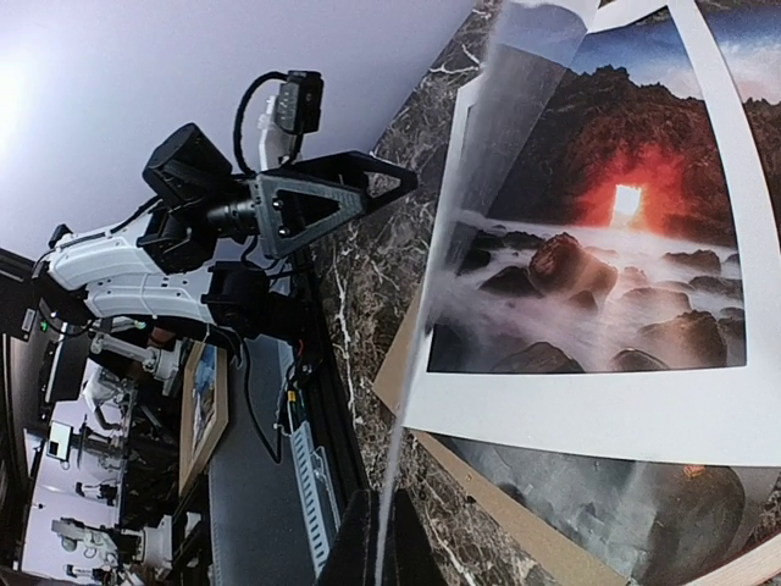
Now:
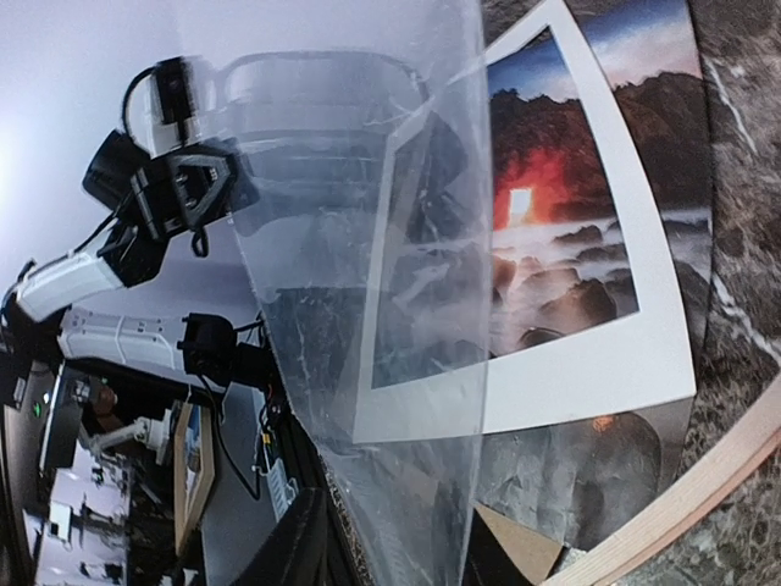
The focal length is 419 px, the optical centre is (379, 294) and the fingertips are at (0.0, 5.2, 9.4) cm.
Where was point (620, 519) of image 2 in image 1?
[690, 567]
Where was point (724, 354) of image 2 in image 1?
out of view
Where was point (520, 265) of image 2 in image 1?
[622, 274]
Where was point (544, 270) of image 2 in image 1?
[651, 287]
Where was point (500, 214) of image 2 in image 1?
[602, 209]
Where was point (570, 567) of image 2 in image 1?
out of view
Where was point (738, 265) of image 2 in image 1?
out of view
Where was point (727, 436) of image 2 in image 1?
out of view
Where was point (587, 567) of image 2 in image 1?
out of view
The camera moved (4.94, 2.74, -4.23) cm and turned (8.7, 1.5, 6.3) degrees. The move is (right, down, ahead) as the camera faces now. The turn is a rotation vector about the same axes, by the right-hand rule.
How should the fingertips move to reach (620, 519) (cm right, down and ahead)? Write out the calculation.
In image 1: (690, 567)
Lens distortion: too large to triangulate
Estimated depth ≈ 16.7 cm
Right of the camera ≈ 12.3 cm
Down from the camera ≈ 11.5 cm
Offset = (right, down, depth) - fingertips = (12.3, 11.5, 16.7) - (0.0, 5.2, 9.4) = (12.3, 6.3, 7.3) cm
Between the fingers? no
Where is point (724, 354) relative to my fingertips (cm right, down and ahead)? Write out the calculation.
In image 1: out of view, so can't triangulate
Estimated depth ≈ 15.2 cm
Right of the camera ≈ 16.5 cm
Down from the camera ≈ 2.9 cm
Offset = (right, down, depth) - fingertips = (16.5, 2.9, 15.2) - (0.0, 5.2, 9.4) = (16.5, -2.3, 5.8) cm
Between the fingers? no
